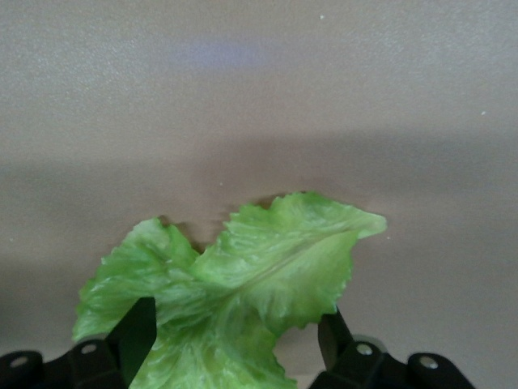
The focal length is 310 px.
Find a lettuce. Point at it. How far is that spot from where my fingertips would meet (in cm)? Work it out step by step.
Where the fingertips would meet: pixel (240, 310), depth ≈ 16.4 cm
Lettuce: pixel (273, 271), depth ≈ 13.7 cm
Forward = object depth - fingertip depth = 13.7 - 16.4 = -2.7 cm
Right of the fingertips ≈ 1.6 cm
Down from the fingertips ≈ -2.6 cm
Total distance = sqrt(forward^2 + right^2 + down^2) = sqrt((-2.7)^2 + 1.6^2 + (-2.6)^2) = 4.1 cm
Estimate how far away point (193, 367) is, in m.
0.141
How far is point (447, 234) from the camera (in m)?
0.157
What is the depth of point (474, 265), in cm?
16.2
